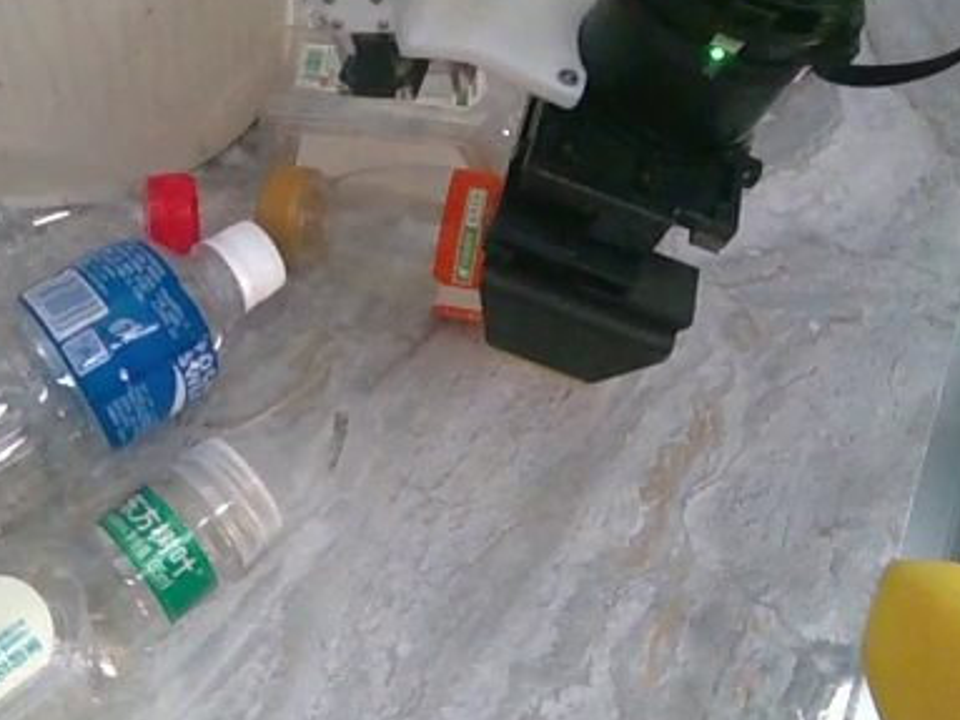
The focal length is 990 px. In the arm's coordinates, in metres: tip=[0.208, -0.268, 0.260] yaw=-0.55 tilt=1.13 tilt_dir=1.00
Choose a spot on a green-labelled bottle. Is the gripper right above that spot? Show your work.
Green-labelled bottle: pixel (161, 553)
Where the gripper would land: below the picture
Gap right in the picture ≈ -0.055 m
Gap up in the picture ≈ 0.081 m
Picture right, in the arm's axes = (cos(yaw), sin(yaw)) = (cos(-0.55), sin(-0.55)) = (0.853, -0.523)
Picture up, in the arm's axes = (-sin(yaw), cos(yaw)) = (0.523, 0.853)
Move = gap right × picture right + gap up × picture up = -0.055 × (0.853, -0.523) + 0.081 × (0.523, 0.853) = (-0.005, 0.098) m
New position = tip + move = (0.208, -0.268) + (-0.005, 0.098) = (0.203, -0.170) m
Length of the move = √((-0.005)² + 0.098²) = 0.098 m
Lined up (within 0.02 m)? 0.098 ≥ 0.02, so no
